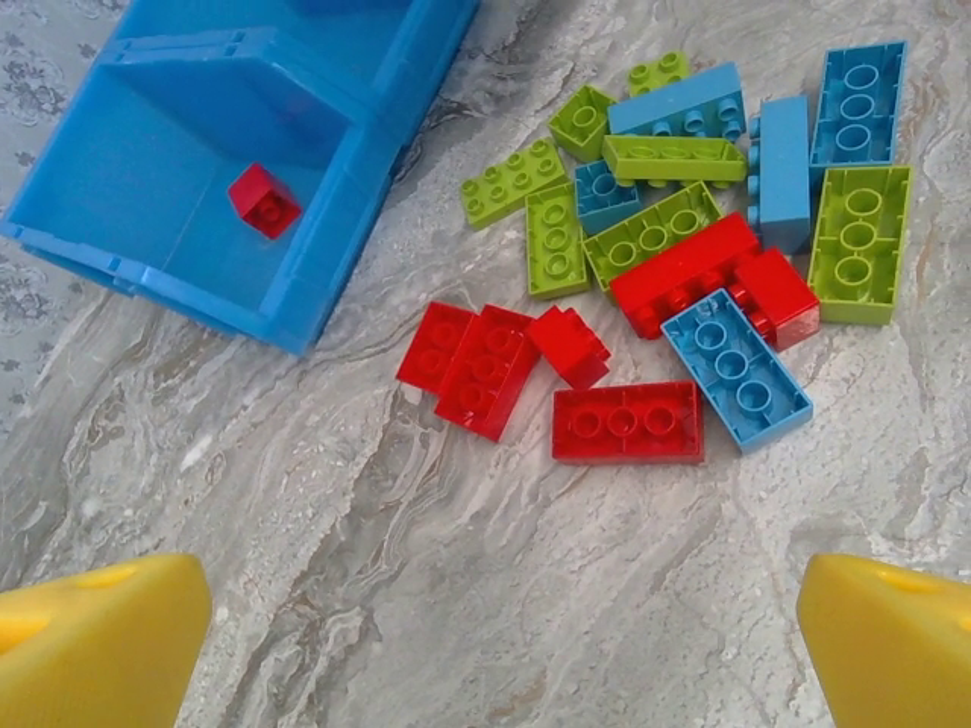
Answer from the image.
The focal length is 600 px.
**Jaw opening for the red lego at pixel (634,423)? I need it in centimeters.**
around 3.4 cm

**In the real world, how long is the red lego at pixel (634,423)? I need it in centimeters.**
around 6.5 cm

**How far is the red lego at pixel (634,423) located from the lime brick at pixel (861,226)? I need it in centimeters.**
around 12.3 cm

**What is the true length of the lime brick at pixel (861,226), not its size in pixels? I need it in centimeters.**
around 6.7 cm

